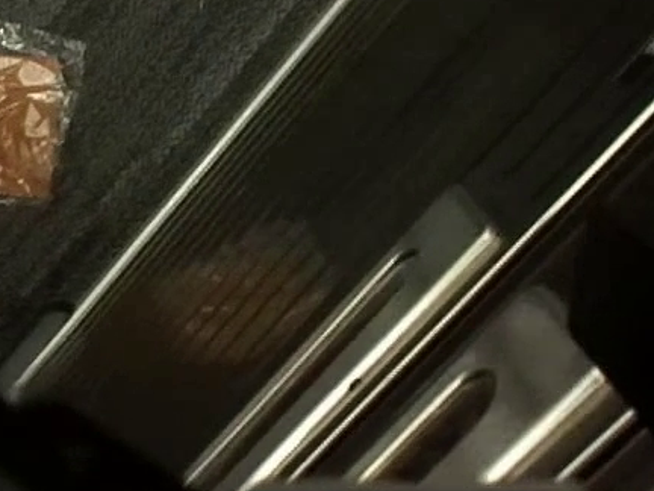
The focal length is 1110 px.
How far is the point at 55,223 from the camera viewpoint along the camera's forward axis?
1.087 m

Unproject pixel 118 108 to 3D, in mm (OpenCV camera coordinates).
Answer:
(-200, -133, 1061)

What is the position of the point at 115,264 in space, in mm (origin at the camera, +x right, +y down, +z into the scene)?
(-207, 20, 1084)

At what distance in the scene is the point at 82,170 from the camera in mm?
1074

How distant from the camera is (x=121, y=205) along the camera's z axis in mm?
1089

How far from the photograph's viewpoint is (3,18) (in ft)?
3.354

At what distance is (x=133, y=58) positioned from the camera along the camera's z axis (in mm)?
1050

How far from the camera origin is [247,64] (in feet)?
3.493

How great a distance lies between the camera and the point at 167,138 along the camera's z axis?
1076 millimetres

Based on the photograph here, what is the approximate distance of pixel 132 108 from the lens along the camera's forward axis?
1063 mm

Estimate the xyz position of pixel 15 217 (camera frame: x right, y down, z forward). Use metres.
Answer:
(-0.310, -0.027, 1.082)

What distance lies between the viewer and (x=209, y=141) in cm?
108.2
